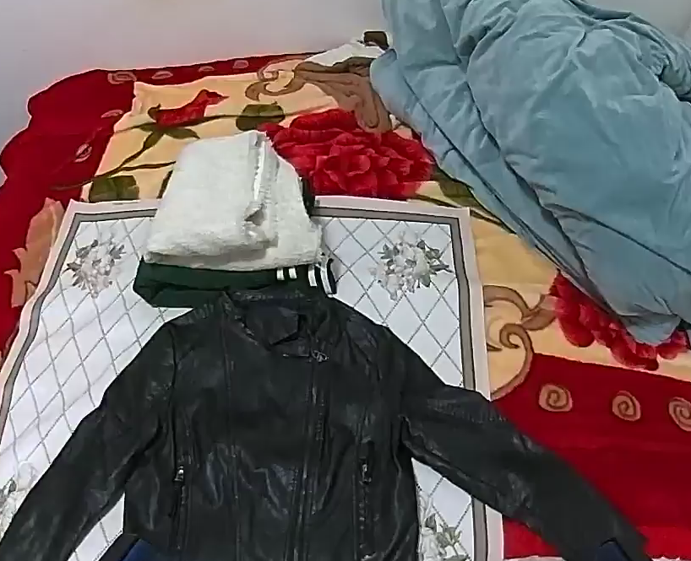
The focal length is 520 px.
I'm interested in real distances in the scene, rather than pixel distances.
* **Distance (the spot at (568, 345), the spot at (608, 54)):** 53.7 cm
* **depth at the spot at (187, 548):** 62.2 cm
* **nearest pick (the spot at (568, 345), the spot at (612, 145)):** The spot at (612, 145)
* **the spot at (410, 110) depth estimate:** 114.0 cm
* **depth reading for the spot at (608, 54):** 77.2 cm
